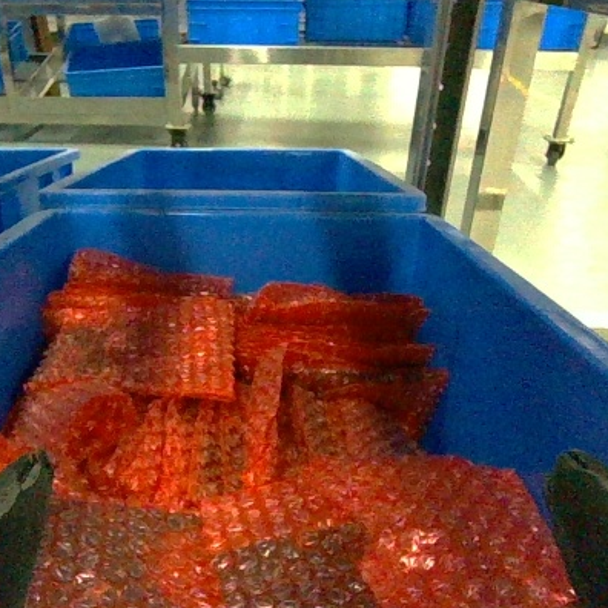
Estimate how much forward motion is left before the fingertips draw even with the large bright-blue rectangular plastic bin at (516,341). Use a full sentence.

Along where the gripper points, the separation between its tips and the large bright-blue rectangular plastic bin at (516,341) is 21.0 cm.

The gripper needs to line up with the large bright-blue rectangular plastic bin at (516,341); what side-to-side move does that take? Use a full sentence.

The side-to-side move that centers the gripper on the large bright-blue rectangular plastic bin at (516,341) is 13.7 cm right.

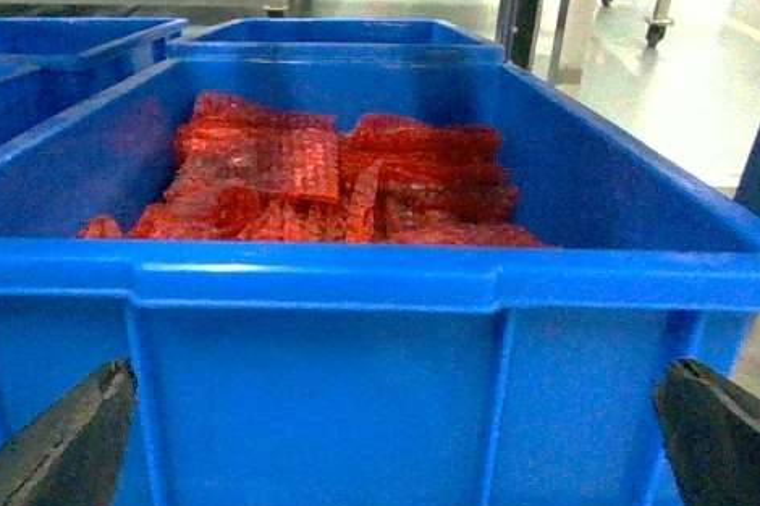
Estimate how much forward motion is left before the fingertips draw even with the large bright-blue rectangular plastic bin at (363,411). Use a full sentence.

Along where the gripper points, the separation between its tips and the large bright-blue rectangular plastic bin at (363,411) is 10.3 cm.

